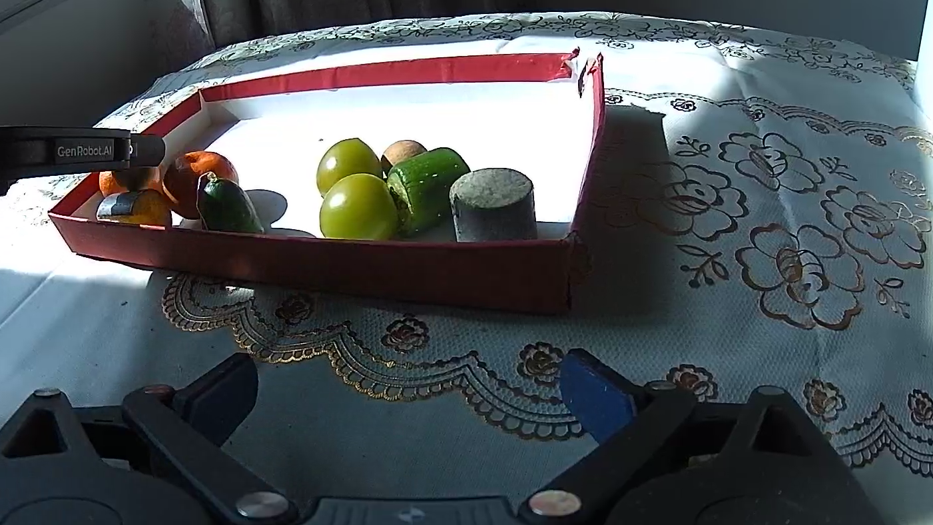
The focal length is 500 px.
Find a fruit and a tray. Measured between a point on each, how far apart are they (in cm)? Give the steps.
Fruit: pixel (356, 206), depth ~ 20.8 cm
Tray: pixel (527, 112), depth ~ 30.0 cm
Gap in the image plane ~ 11.6 cm
Depth gap = 30.0 - 20.8 = 9.2 cm
Distance = sqrt(gap in the image plane**2 + depth gap**2) = sqrt(11.6**2 + 9.2**2) = 14.8 cm
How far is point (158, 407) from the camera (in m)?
0.080
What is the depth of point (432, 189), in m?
0.215
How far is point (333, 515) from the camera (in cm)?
5.8
